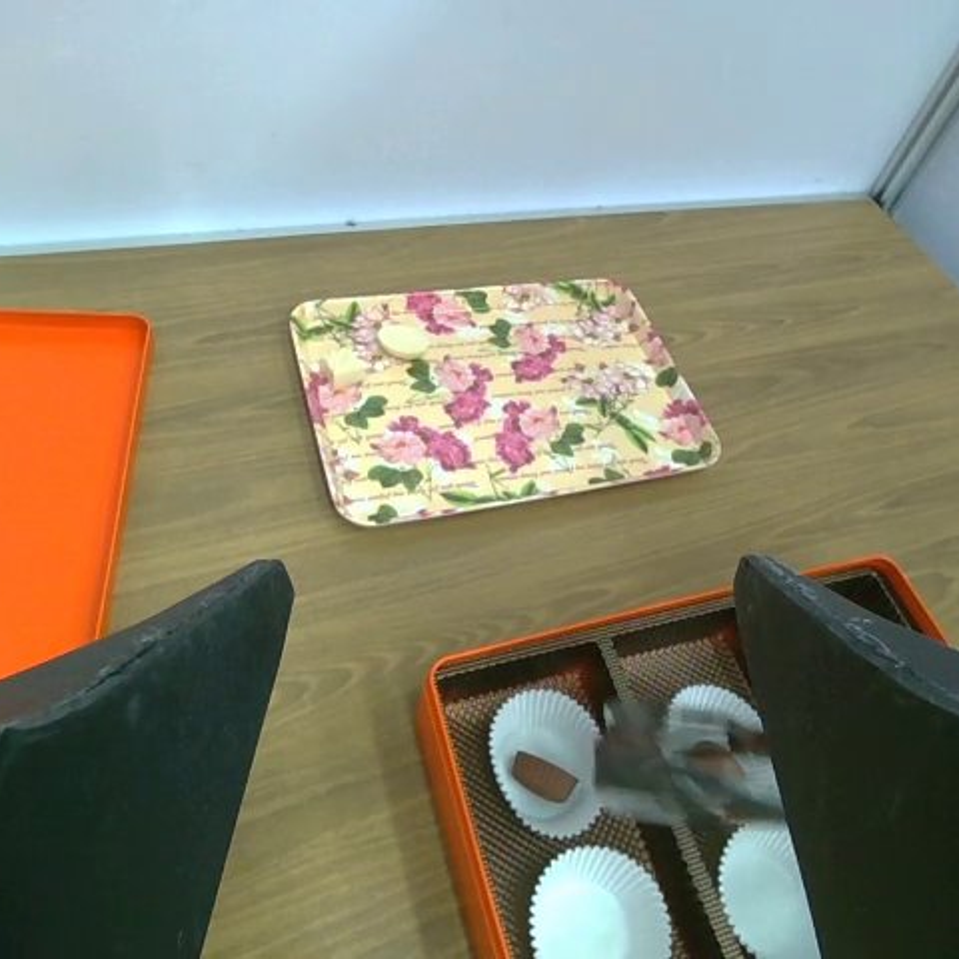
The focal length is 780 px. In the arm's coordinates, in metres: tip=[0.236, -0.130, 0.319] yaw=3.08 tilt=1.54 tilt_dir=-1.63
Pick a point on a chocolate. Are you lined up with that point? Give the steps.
Chocolate: at (536, 774)
Going straight down, the gripper lands at: (403, 894)
Error right in the image ≈ 0.065 m
Error up in the image ≈ 0.059 m
Image right, in the arm's axes = (cos(yaw), sin(yaw)) = (cos(3.08), sin(3.08)) = (-0.998, 0.062)
Image up, in the arm's axes = (-sin(yaw), cos(yaw)) = (-0.062, -0.998)
Move = error right × image right + error up × image up = 0.065 × (-0.998, 0.062) + 0.059 × (-0.062, -0.998) = (-0.069, -0.055) m
Goal = tip + move = (0.236, -0.130) + (-0.069, -0.055) = (0.167, -0.185) m
Length of the move = √((-0.069)² + (-0.055)²) = 0.088 m
Lined up (within 0.02 m)? 0.088 ≥ 0.02, so no
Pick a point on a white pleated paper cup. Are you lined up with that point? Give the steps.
White pleated paper cup: at (598, 908)
Going straight down, the gripper lands at: (403, 894)
Error right in the image ≈ 0.096 m
Error up in the image ≈ -0.006 m
Image right, in the arm's axes = (cos(yaw), sin(yaw)) = (cos(3.08), sin(3.08)) = (-0.998, 0.062)
Image up, in the arm's axes = (-sin(yaw), cos(yaw)) = (-0.062, -0.998)
Move = error right × image right + error up × image up = 0.096 × (-0.998, 0.062) + (-0.006) × (-0.062, -0.998) = (-0.095, 0.012) m
Goal = tip + move = (0.236, -0.130) + (-0.095, 0.012) = (0.141, -0.118) m
Length of the move = √((-0.095)² + 0.012²) = 0.096 m
Lined up (within 0.02 m)? 0.096 ≥ 0.02, so no
